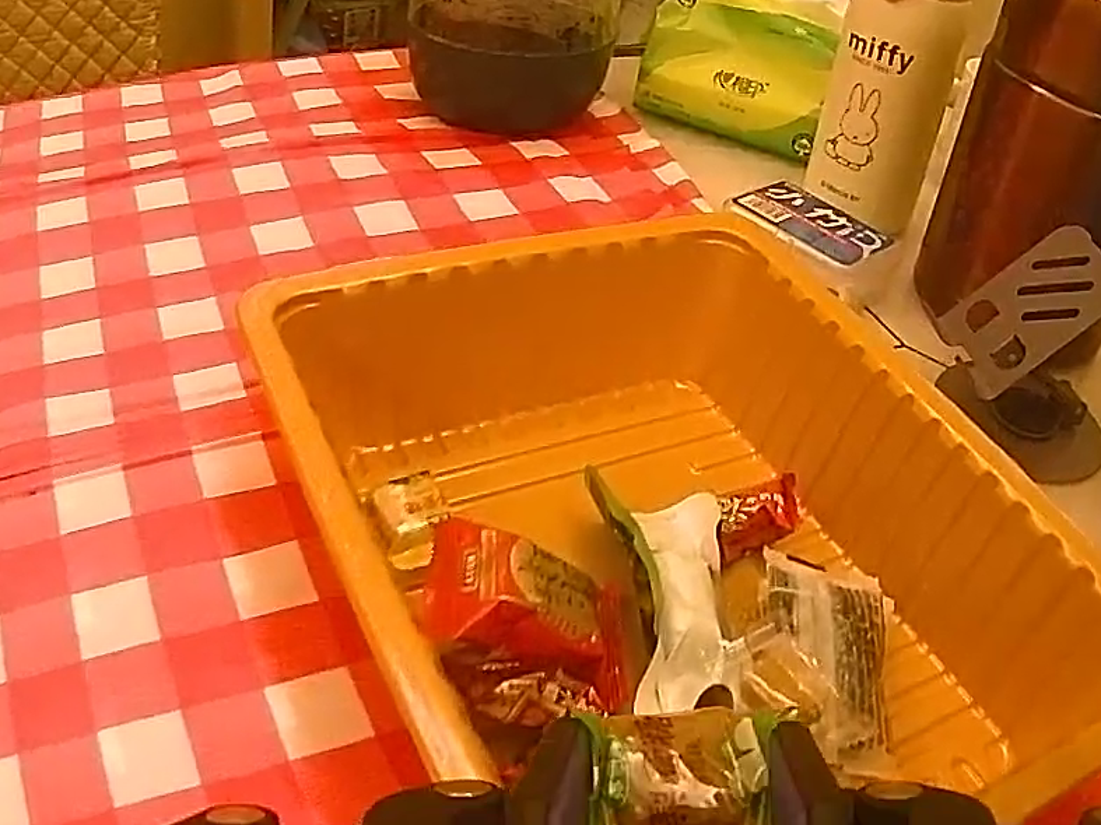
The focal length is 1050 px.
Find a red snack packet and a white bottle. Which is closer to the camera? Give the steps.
Red snack packet: at (768, 511), depth ~ 36.4 cm
White bottle: at (877, 119), depth ~ 53.6 cm
Depths: 36.4 < 53.6
Answer: red snack packet
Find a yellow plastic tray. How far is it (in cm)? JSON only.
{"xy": [668, 353], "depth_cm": 43.5}
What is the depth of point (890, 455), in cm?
36.7
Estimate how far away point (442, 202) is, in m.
0.524
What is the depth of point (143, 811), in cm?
25.7
